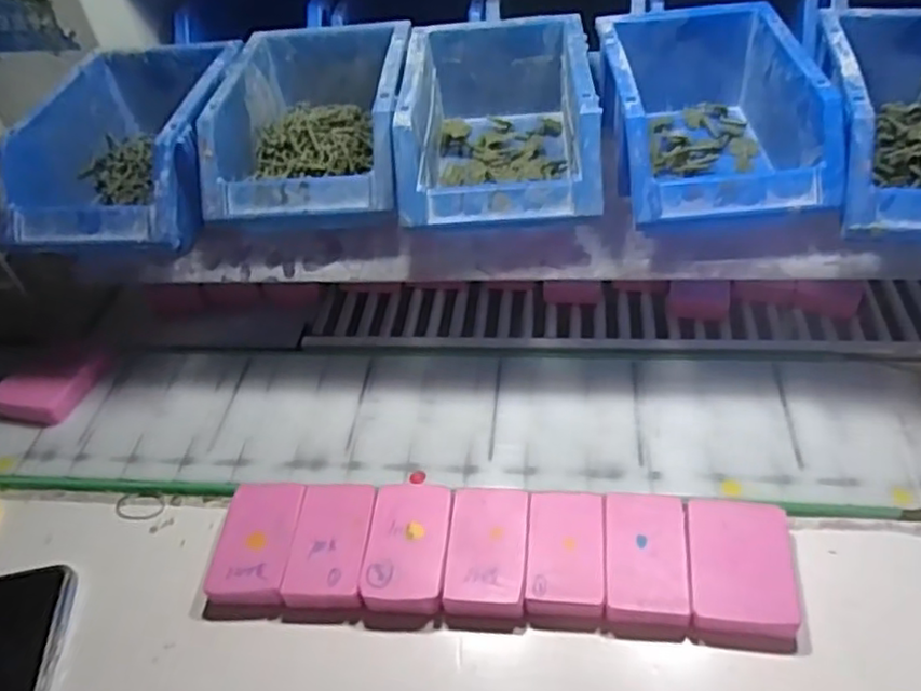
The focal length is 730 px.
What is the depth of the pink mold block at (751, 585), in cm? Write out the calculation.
Opposite edges: (744, 501), (744, 648)
Actual size ≈ 8.0 cm
Apparent size = 648 - 501 = 147 px
Distance from the camera = focal length · actual size / apparent size = 730 · 8.0 / 147 = 39.7 cm
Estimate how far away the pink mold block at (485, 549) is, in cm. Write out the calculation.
Opposite edges: (489, 489), (481, 620)
Actual size ≈ 7.5 cm
Apparent size = √((489 - 481)² + (620 - 489)²) = 131 px
Distance from the camera = focal length · actual size / apparent size = 730 · 7.5 / 131 = 41.8 cm
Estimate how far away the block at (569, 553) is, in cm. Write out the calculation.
Opposite edges: (569, 493), (562, 628)
Actual size ≈ 7.6 cm
Apparent size = √((569 - 562)² + (628 - 493)²) = 135 px
Distance from the camera = focal length · actual size / apparent size = 730 · 7.6 / 135 = 41.1 cm
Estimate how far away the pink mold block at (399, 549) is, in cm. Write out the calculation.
Opposite edges: (411, 483), (395, 614)
Actual size ≈ 7.7 cm
Apparent size = √((411 - 395)² + (614 - 483)²) = 132 px
Distance from the camera = focal length · actual size / apparent size = 730 · 7.7 / 132 = 42.6 cm
